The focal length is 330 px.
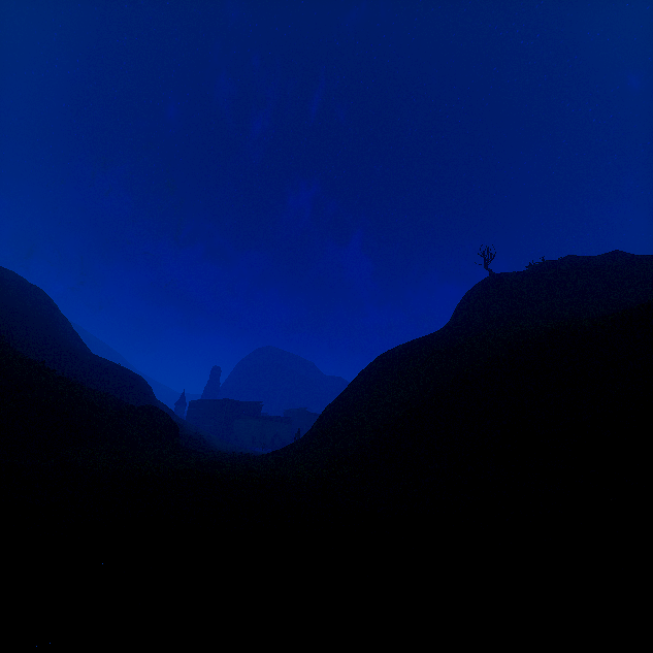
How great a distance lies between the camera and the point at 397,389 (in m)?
22.8

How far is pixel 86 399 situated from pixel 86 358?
95.9 ft

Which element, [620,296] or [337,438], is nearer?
[337,438]

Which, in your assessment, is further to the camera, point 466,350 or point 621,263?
point 621,263

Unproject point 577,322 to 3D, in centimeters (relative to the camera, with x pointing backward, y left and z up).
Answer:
(-1727, -1308, 22)

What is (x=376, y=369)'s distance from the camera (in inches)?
1154

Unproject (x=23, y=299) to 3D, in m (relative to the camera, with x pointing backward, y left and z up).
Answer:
(-44.40, 40.95, 3.64)

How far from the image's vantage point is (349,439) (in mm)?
20245

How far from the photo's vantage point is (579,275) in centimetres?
3069

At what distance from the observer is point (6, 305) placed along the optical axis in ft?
130

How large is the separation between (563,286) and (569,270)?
2.78m

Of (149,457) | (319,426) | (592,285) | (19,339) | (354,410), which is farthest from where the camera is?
(19,339)

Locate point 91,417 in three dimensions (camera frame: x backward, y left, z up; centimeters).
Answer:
(-1738, 1239, -478)

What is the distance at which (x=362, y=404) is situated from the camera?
25011 mm

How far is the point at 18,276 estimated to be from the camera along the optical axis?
171 ft

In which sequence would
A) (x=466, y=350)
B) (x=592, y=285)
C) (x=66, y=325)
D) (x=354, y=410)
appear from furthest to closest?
(x=66, y=325), (x=592, y=285), (x=354, y=410), (x=466, y=350)

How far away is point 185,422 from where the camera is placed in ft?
204

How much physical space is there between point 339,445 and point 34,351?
3504cm

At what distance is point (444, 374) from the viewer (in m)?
18.9

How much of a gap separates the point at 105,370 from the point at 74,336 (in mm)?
13699

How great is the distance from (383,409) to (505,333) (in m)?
9.05

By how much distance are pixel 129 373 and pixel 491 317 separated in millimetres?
46726

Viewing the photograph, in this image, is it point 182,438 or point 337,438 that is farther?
point 182,438
